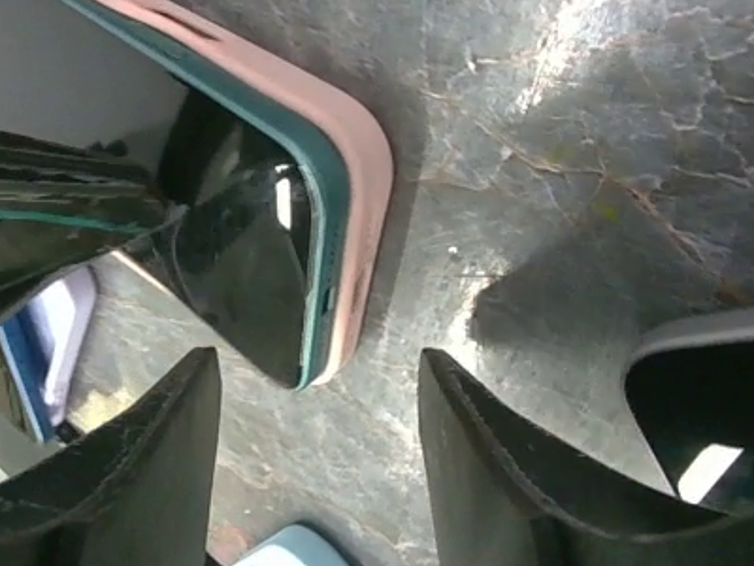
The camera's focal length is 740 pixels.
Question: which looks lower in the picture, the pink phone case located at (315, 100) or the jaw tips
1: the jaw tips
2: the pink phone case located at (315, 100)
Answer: 1

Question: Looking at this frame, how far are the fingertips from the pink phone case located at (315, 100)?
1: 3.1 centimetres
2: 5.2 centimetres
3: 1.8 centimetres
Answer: 2

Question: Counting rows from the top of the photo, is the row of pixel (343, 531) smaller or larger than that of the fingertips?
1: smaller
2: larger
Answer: 2

